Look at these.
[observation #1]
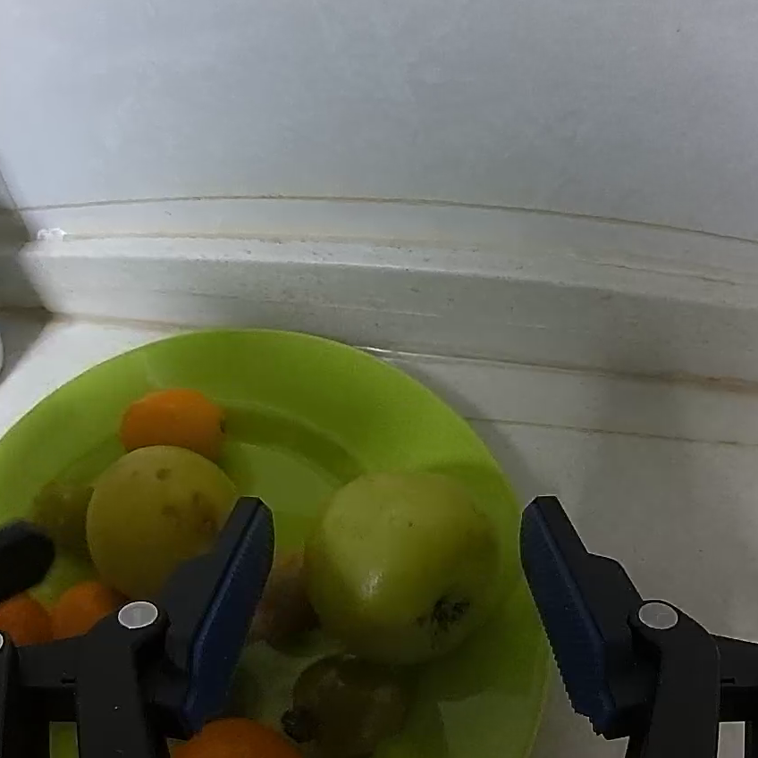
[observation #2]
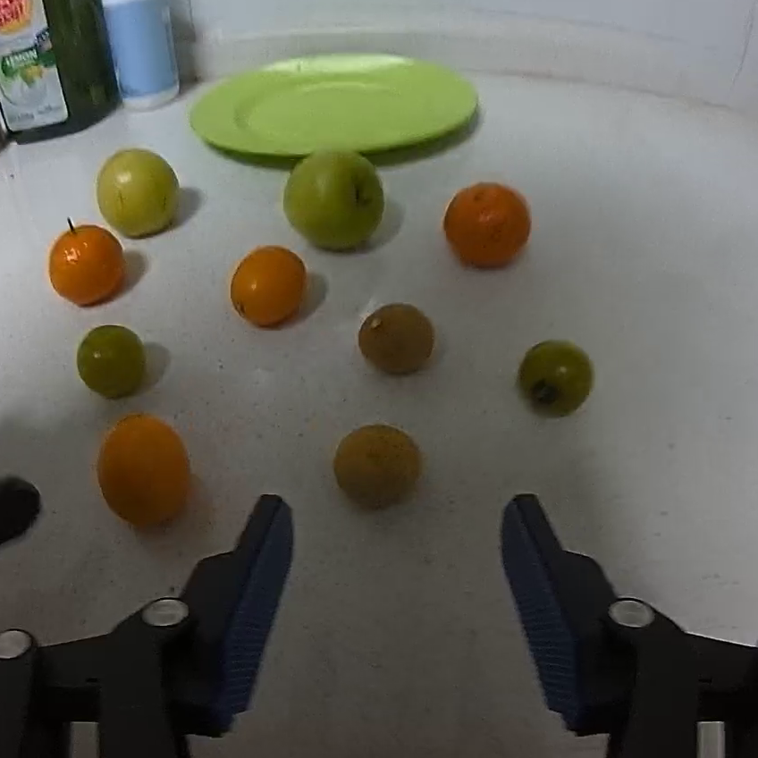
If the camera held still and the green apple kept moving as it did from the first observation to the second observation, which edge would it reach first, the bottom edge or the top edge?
The top edge.

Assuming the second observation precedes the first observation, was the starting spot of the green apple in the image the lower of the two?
No.

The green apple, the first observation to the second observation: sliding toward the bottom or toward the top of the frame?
Toward the top.

